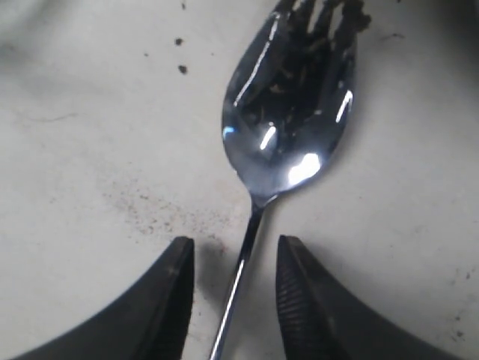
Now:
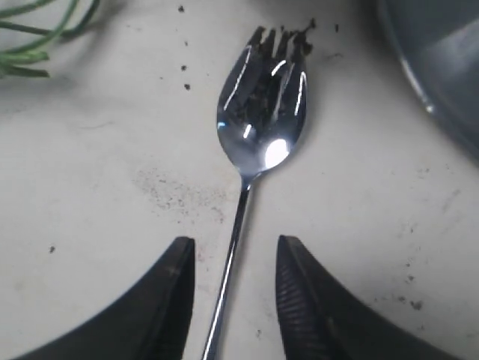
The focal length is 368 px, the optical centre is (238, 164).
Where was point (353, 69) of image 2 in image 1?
[416, 57]
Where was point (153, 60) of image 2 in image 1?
[136, 28]
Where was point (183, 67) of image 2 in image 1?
[178, 41]
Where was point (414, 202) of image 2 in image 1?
[478, 239]
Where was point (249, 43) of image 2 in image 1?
[276, 10]
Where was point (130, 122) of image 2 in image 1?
[101, 115]
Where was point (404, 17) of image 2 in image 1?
out of view
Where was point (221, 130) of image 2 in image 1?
[228, 137]
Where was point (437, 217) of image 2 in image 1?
out of view
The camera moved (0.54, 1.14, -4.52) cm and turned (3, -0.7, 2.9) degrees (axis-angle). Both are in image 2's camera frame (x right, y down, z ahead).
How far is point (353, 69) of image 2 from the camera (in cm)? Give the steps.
In image 1: (416, 57)
Lens distortion: small
Without the rotation = (416, 57) rotated by (-3, 0.7, -2.9) degrees = (414, 68)
Shift in x = 414 − 353 = 61 px
Pixels from centre = 414 − 238 = 176 px
Depth = (focal length × move right − pixels from centre × move ahead) ÷ shift = (368 × 0.54 − 176 × (-4.52)) ÷ 61 = (198.72 − (-795.52)) ÷ 61 = 994.24 ÷ 61 = 16.3 cm
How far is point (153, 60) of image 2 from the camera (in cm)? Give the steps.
In image 1: (136, 28)
Lens distortion: small
Without the rotation = (136, 28) rotated by (-3, 0.7, -2.9) degrees = (136, 55)
Shift in x = 136 − 153 = -17 px
Pixels from centre = 136 − 238 = -102 px
Depth = (focal length × move right − pixels from centre × move ahead) ÷ shift = (368 × 0.54 − (-102) × (-4.52)) ÷ (-17) = (198.72 − 461.04) ÷ (-17) = -262.32 ÷ (-17) = 15.4 cm
